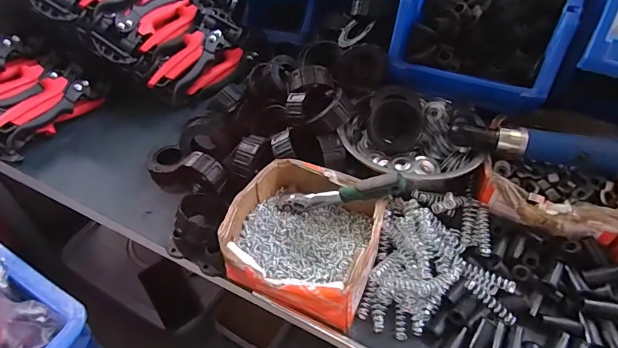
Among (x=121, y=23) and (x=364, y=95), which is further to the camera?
(x=121, y=23)

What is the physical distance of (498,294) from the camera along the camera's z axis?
0.405 meters

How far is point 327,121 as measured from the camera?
0.494 metres

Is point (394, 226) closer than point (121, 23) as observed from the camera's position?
Yes

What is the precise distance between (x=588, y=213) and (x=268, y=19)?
0.643 metres

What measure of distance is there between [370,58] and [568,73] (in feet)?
0.846

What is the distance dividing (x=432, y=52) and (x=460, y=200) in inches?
7.74

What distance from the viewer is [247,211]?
0.449 m

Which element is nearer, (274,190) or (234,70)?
(274,190)

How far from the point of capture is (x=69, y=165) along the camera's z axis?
58.5cm

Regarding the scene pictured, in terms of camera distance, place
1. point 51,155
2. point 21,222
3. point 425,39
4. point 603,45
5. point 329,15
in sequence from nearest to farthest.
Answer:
point 603,45, point 425,39, point 51,155, point 329,15, point 21,222

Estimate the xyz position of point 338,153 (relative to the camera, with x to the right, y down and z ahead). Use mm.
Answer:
(35, -25, 472)

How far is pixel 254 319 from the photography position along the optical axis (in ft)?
2.805

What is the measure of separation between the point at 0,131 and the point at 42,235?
576 mm

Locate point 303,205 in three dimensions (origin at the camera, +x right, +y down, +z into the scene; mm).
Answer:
(-8, 38, 466)

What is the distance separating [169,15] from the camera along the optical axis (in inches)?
25.97

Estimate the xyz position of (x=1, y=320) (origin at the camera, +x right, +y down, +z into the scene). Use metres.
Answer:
(-0.414, 0.196, 0.496)

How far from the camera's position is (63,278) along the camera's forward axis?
41.34 inches

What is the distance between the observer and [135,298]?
0.813m

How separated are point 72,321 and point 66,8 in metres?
0.468

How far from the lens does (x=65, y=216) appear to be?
1025 mm

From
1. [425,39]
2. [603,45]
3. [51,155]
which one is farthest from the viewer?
[51,155]

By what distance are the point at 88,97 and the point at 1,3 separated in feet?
0.682
